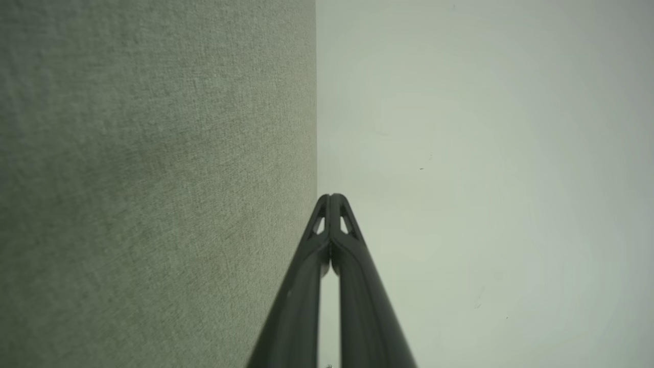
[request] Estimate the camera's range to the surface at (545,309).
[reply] The depth is 47.2 cm.
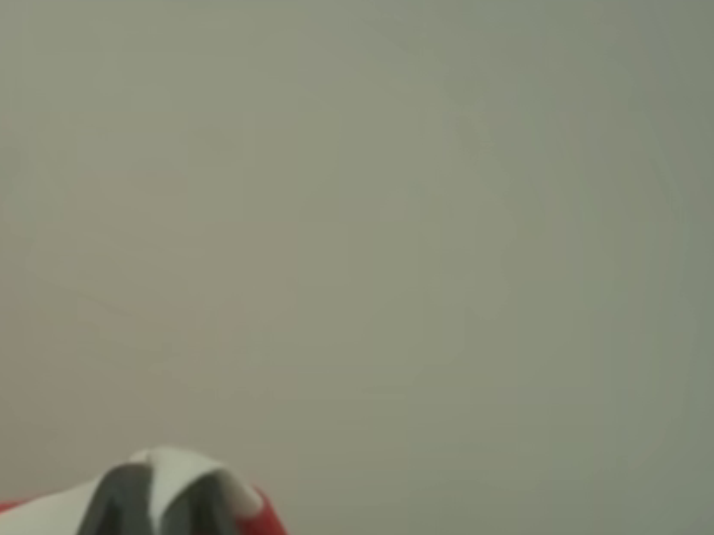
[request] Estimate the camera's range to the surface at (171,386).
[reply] The depth is 30.9 cm.
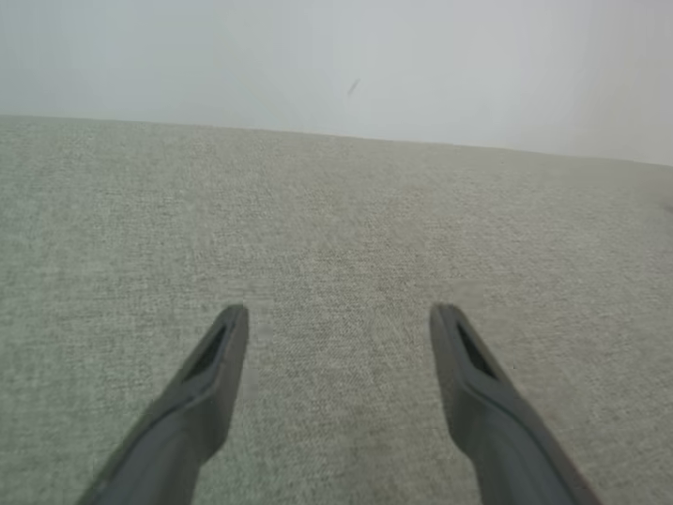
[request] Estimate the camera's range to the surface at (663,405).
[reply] The depth is 15.2 cm.
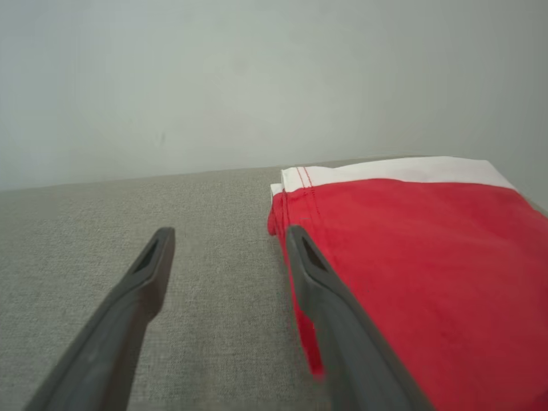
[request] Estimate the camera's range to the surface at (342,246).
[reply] The depth is 14.3 cm.
